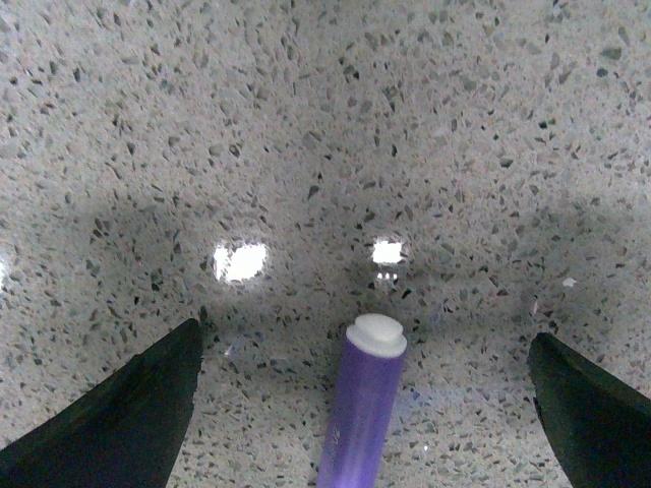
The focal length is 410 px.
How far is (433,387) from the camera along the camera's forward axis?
105mm

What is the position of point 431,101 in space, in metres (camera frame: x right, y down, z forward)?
(0.024, -0.033, 0.091)

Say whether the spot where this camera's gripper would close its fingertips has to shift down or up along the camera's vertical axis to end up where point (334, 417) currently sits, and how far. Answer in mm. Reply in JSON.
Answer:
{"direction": "down", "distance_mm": 20}

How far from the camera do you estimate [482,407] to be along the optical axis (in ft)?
0.35

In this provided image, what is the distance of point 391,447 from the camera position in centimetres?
10.9

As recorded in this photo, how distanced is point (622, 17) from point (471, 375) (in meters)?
0.09

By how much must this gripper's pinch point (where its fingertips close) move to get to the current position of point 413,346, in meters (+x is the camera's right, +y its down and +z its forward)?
(0.014, 0.003, 0.002)

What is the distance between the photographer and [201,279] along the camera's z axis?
0.319ft

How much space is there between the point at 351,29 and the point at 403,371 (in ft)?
0.27

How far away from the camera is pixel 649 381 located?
10.8 cm

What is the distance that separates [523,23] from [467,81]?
0.056ft

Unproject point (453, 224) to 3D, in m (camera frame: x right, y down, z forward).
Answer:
(0.031, -0.006, 0.097)

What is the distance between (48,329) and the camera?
0.322ft

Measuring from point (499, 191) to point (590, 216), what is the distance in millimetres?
24

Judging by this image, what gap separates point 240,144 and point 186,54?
2.2 centimetres

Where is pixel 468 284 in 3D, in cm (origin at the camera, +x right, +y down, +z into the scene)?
(3.5, 0.8, 10.0)

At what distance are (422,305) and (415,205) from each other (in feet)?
0.08

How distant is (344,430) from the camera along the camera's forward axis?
0.324 feet

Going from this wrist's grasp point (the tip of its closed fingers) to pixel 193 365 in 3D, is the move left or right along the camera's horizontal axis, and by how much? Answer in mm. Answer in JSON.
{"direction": "left", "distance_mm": 41}

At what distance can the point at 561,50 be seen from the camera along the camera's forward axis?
3.54 inches

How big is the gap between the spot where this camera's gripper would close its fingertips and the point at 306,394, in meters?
0.02

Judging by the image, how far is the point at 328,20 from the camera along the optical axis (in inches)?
3.40
